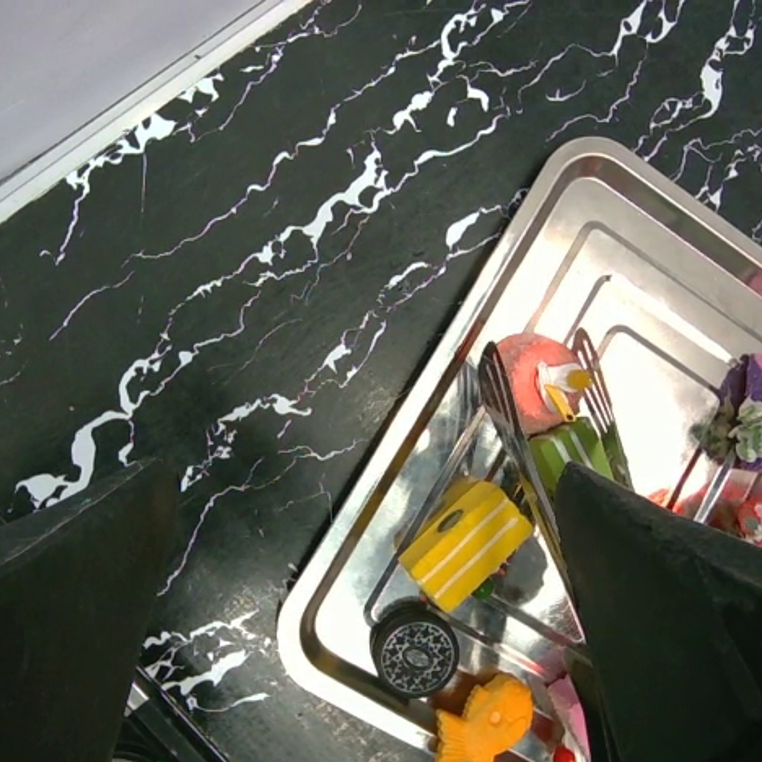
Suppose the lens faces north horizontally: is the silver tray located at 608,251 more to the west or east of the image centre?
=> east
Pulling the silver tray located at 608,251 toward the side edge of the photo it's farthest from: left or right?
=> left
